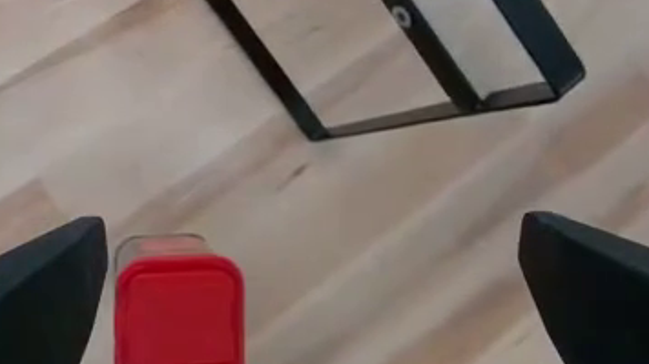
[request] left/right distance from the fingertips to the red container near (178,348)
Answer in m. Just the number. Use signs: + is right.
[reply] -0.036
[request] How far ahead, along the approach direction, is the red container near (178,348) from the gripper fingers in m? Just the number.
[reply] 0.079
